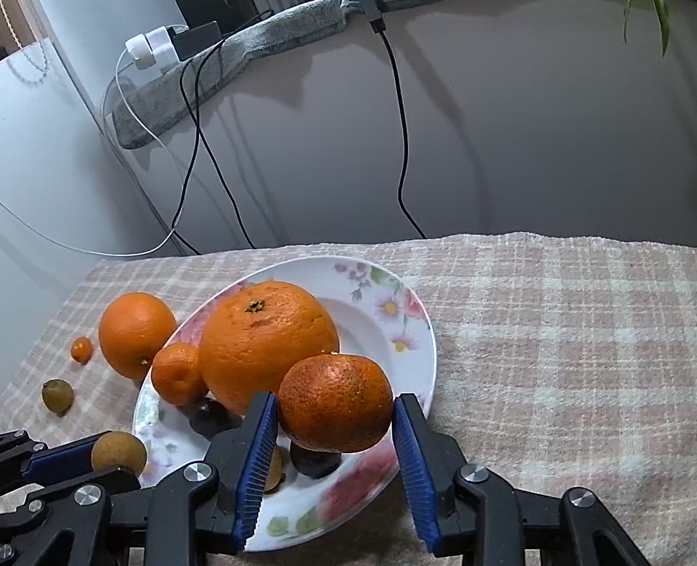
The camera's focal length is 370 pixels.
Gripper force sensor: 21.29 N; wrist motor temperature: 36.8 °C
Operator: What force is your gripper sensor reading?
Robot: 21.29 N
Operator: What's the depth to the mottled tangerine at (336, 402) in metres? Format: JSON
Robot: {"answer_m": 0.104}
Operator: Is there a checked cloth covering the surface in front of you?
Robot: Yes, a checked cloth.
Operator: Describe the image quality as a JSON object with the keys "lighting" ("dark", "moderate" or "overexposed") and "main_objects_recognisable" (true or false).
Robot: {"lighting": "moderate", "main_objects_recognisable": true}
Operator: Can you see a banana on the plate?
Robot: No, no banana.
